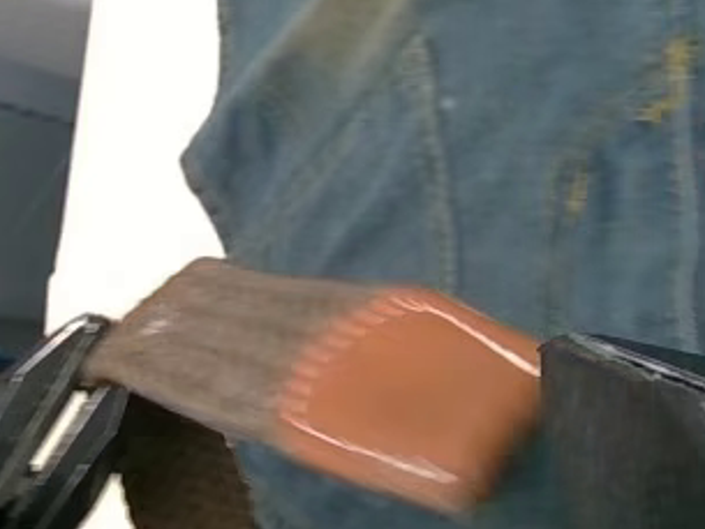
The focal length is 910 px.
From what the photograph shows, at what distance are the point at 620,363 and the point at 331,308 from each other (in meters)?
0.057

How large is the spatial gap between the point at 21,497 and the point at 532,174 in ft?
0.540

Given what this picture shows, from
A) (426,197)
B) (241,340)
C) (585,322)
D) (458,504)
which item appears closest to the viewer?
(458,504)

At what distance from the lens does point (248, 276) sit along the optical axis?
0.583ft

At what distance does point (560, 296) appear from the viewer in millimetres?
244

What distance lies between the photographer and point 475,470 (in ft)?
0.379

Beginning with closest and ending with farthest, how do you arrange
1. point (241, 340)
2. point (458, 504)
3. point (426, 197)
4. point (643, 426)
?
point (643, 426), point (458, 504), point (241, 340), point (426, 197)

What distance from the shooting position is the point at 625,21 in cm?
25.1

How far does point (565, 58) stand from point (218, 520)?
158mm

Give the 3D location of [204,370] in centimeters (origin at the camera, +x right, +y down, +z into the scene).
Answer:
(-2.5, 1.8, 15.3)

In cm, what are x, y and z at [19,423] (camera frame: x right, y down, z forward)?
(-7.0, 3.3, 18.2)

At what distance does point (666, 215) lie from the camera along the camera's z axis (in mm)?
220

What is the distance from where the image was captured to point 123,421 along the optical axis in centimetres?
18.2

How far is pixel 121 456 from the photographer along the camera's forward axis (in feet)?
0.604

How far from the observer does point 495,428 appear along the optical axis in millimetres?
118

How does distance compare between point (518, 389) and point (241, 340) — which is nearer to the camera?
point (518, 389)

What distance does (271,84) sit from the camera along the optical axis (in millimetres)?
416

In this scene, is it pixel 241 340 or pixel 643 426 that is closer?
pixel 643 426

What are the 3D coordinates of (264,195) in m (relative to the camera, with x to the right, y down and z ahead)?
(-0.041, -0.032, 0.423)

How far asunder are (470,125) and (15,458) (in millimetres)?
178

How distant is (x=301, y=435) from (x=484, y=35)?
0.207m

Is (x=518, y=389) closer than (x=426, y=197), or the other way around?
(x=518, y=389)
